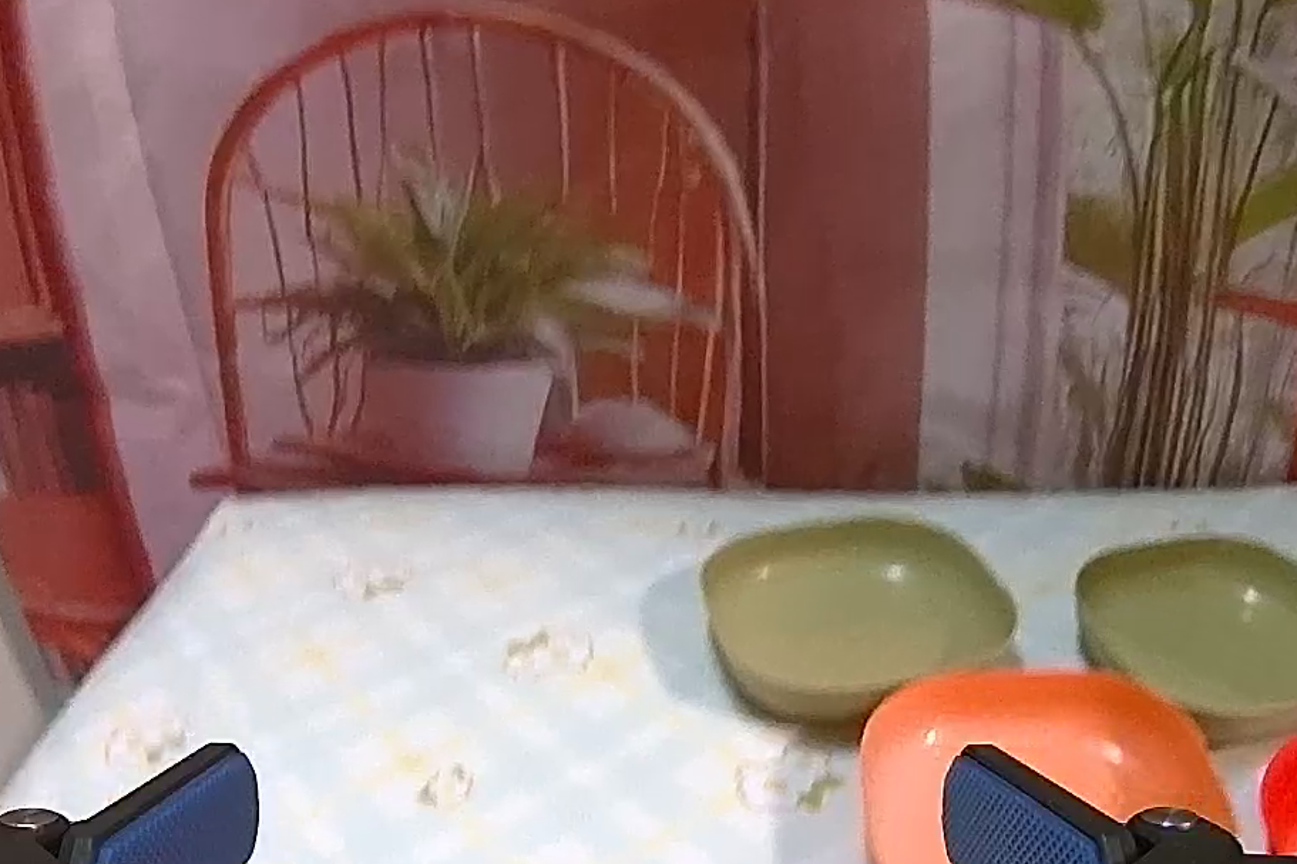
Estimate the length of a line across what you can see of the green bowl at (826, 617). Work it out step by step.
Physical size ~ 14.1 cm
Opposite edges: (713, 646), (1007, 591)
Size in pixels = sqrt((1007 - 713)**2 + (646 - 591)**2) = 299 px
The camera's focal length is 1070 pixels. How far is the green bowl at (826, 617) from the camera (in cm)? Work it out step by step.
Distance = focal length * physical size / size in pixels = 1070 * 14.1 / 299 = 50.5 cm
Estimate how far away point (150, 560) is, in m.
0.82
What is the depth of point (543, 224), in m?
0.66
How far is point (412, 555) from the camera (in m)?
0.60
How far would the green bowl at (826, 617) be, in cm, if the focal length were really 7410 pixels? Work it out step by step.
Distance = focal length * physical size / size in pixels = 7410 * 14.1 / 299 = 349.4 cm
